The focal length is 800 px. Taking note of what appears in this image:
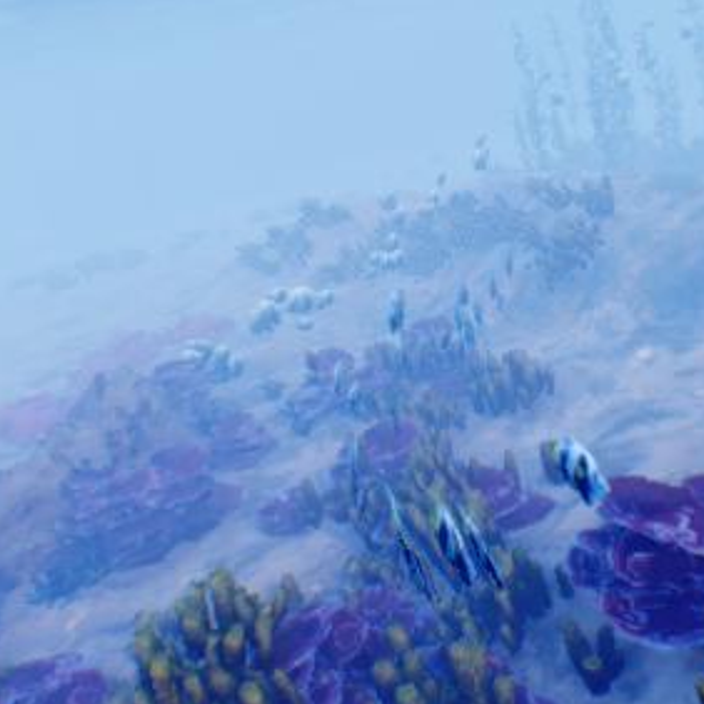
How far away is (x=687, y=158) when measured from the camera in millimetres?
27927

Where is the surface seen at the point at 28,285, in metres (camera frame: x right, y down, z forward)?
(-15.27, -3.56, 40.72)

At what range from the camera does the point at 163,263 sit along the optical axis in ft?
125

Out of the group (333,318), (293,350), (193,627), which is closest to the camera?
(193,627)

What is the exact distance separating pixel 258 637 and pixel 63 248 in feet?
181

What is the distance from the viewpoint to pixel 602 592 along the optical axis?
18.6 ft

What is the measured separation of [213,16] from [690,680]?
52484 mm

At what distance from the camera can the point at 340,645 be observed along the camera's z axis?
6685 mm

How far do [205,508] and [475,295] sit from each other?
9189 millimetres

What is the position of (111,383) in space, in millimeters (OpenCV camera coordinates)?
(-3840, 376, 13921)

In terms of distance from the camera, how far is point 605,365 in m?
13.5

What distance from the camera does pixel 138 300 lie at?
30.2 metres

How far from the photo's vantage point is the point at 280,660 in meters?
6.35

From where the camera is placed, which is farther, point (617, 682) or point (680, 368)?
point (680, 368)

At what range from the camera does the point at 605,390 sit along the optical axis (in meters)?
12.5

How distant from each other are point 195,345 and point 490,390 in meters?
6.84

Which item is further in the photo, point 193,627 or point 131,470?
point 131,470

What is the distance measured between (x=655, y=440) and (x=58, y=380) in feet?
54.9

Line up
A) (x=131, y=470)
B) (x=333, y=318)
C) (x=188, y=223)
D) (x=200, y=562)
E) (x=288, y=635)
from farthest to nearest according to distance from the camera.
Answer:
(x=188, y=223)
(x=333, y=318)
(x=131, y=470)
(x=200, y=562)
(x=288, y=635)

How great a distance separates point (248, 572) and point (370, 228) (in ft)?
49.7

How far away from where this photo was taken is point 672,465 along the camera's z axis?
8.54 meters

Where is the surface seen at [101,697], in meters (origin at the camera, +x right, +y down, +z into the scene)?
(-2.15, 2.97, 8.02)

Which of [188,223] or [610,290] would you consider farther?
[188,223]
